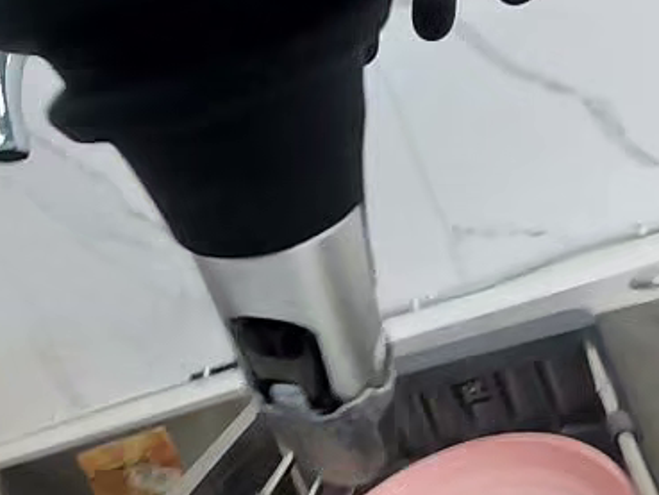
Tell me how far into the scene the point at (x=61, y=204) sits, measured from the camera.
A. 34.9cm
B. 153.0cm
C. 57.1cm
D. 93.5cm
C. 57.1cm
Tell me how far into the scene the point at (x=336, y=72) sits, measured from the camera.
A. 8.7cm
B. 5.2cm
B. 5.2cm
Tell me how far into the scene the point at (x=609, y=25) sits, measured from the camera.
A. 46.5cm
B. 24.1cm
A. 46.5cm
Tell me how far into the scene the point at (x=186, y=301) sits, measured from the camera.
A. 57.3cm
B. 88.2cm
A. 57.3cm
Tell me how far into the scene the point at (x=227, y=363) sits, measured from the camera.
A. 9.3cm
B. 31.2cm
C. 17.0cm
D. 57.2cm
D. 57.2cm
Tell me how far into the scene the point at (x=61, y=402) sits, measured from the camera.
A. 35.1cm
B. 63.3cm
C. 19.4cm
B. 63.3cm
